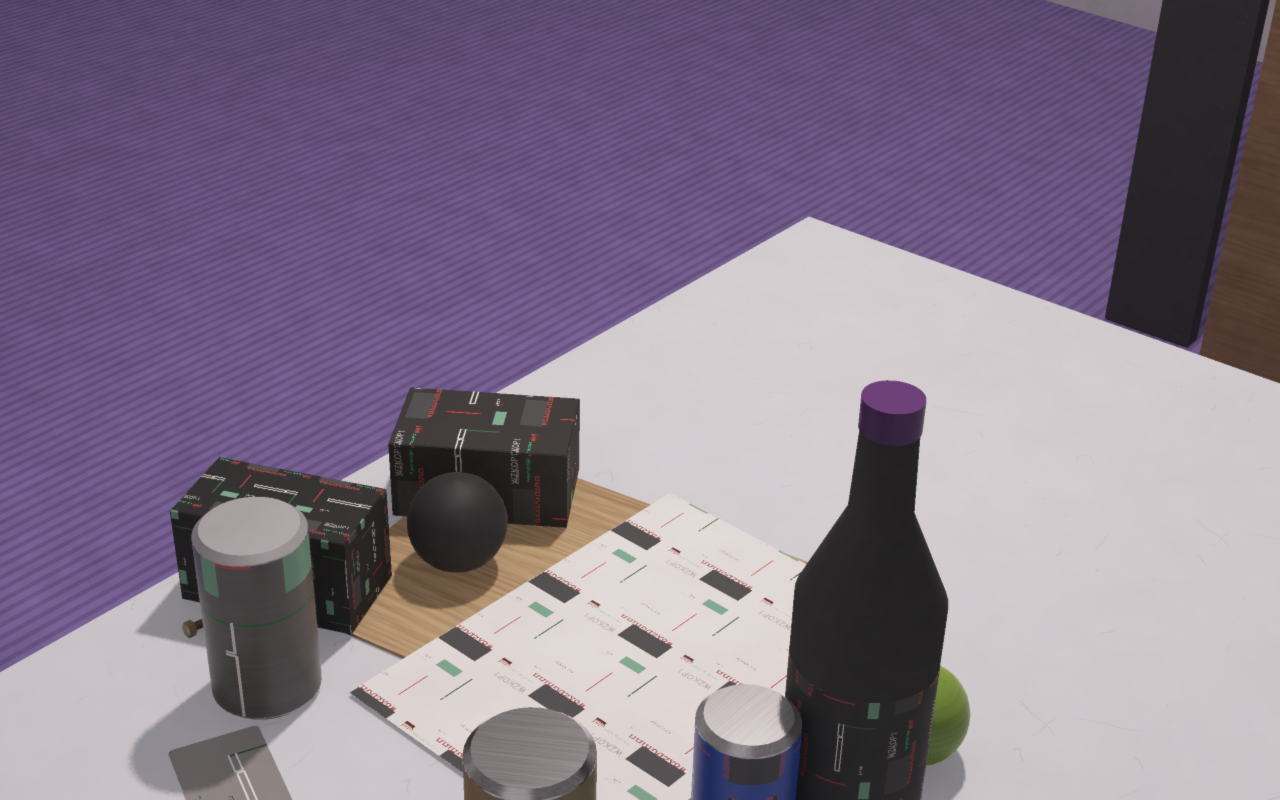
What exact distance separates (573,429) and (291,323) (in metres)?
1.79

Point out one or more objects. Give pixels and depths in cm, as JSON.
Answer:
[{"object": "bottle", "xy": [870, 621], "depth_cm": 83.8}]

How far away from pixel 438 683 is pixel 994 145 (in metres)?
2.78

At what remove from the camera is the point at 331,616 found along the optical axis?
1.12m

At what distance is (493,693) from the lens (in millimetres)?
1079

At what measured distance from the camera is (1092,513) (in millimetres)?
1262

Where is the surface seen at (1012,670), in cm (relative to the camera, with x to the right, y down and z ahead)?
(23.5, 17.0, 111.3)

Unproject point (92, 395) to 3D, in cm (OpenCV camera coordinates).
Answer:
(-84.4, -0.7, 272.4)

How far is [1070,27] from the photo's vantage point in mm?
4258

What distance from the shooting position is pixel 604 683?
3.573 ft

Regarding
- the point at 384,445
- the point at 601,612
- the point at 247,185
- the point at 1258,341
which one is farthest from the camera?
the point at 247,185

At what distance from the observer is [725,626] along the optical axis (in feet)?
3.74

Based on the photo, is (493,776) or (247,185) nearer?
(493,776)

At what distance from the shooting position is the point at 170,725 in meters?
1.05

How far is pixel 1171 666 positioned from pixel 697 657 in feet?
0.99

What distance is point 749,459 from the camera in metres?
1.31

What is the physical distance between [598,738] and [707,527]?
228 mm

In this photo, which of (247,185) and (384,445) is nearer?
(384,445)
